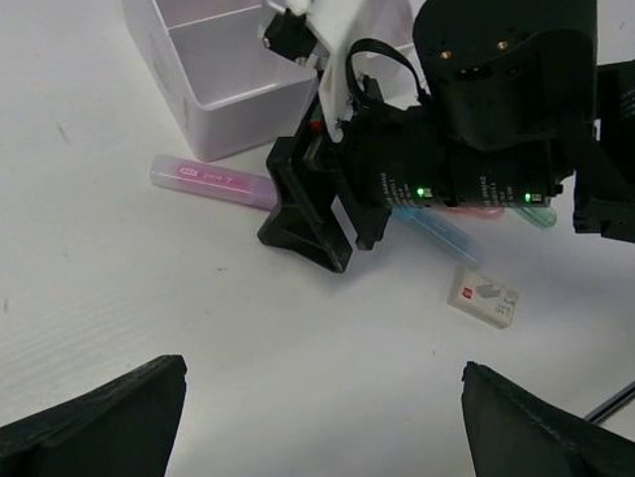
Measure longest side of the white eraser at pixel (480, 296). [centimeters] A rough figure will do. Use a full sentence. At full length, the white eraser at pixel (480, 296) measures close to 6 cm.
How wide does the white eraser at pixel (480, 296) measure? [centimeters] A rough figure will do. Use a full sentence. The span of the white eraser at pixel (480, 296) from edge to edge is 3 cm.
Estimate the camera's range to the white eraser at pixel (480, 296). [centimeters] A rough figure will do. Use a full sentence. The estimated depth of the white eraser at pixel (480, 296) from the camera is 42 cm.
